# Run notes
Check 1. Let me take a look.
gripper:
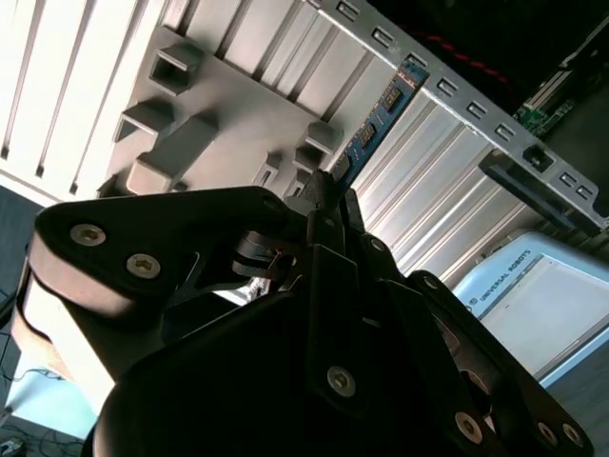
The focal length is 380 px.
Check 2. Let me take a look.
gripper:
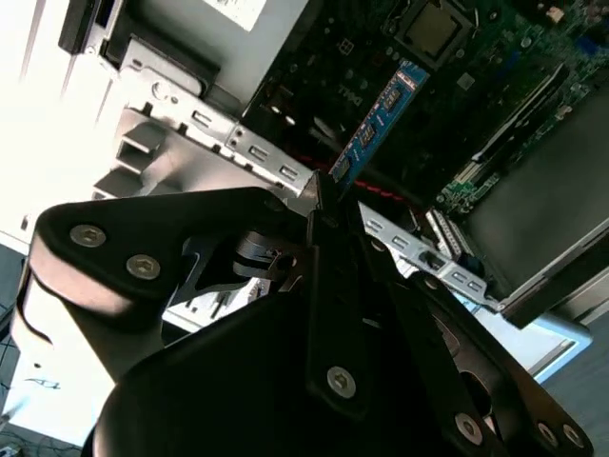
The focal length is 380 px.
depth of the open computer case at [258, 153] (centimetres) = 23
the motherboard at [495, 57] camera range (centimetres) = 33
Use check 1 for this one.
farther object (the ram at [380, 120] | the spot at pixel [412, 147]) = spot at pixel [412, 147]
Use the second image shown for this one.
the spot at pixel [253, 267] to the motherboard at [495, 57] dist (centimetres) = 33
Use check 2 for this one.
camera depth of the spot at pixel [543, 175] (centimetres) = 35
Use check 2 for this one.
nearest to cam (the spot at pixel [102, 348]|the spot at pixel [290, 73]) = spot at pixel [102, 348]
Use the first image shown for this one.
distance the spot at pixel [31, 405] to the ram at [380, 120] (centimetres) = 237
